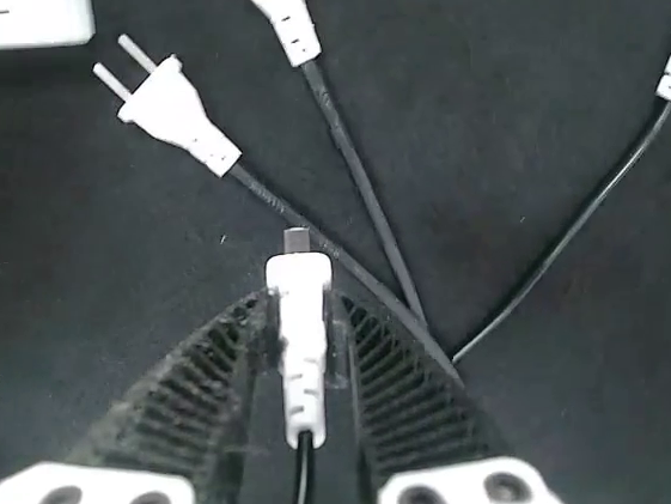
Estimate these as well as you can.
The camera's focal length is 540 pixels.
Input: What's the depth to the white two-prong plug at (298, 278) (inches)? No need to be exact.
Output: 5 inches
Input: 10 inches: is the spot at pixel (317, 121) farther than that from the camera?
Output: no
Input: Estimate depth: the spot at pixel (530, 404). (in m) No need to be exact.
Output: 0.23 metres
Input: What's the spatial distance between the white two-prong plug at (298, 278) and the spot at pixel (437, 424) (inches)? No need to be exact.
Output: 2 inches
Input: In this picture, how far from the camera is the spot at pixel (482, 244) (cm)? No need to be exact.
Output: 21 centimetres
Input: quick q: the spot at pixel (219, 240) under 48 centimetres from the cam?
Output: yes
